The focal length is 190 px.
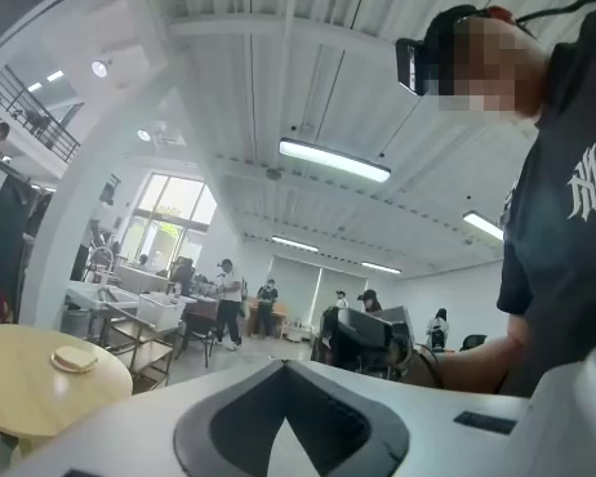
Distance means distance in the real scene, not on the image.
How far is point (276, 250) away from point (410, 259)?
9.531ft

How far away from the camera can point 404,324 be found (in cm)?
22.9

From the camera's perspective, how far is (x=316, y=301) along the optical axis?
3.917 metres

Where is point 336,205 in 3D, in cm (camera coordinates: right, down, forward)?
(61.1, -53.4, 311.8)

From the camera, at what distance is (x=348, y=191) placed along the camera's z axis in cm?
270.3

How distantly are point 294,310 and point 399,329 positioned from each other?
3.873 metres

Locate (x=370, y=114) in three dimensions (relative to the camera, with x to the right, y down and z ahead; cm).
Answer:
(65.4, -112.7, 158.1)

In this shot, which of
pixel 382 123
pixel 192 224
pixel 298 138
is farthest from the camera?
pixel 192 224

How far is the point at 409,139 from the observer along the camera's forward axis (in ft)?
5.521

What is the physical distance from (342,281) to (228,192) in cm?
292.8

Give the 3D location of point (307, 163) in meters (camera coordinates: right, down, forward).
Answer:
(0.125, -0.952, 2.403)

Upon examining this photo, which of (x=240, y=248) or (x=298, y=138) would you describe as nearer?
(x=298, y=138)

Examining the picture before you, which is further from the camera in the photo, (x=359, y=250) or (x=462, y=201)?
(x=359, y=250)

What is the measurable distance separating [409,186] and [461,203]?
2.474 ft

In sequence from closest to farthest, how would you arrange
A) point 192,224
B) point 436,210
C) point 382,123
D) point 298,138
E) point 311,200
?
point 382,123 → point 298,138 → point 436,210 → point 311,200 → point 192,224

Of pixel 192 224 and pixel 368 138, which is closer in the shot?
pixel 368 138

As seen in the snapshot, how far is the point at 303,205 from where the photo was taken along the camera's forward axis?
3370mm

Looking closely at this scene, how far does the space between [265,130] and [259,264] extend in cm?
265.4

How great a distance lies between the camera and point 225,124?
80.25 inches

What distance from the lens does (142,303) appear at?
1055 millimetres

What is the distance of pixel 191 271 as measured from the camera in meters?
3.215

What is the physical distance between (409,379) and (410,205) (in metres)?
2.842

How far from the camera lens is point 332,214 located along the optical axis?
3408 millimetres
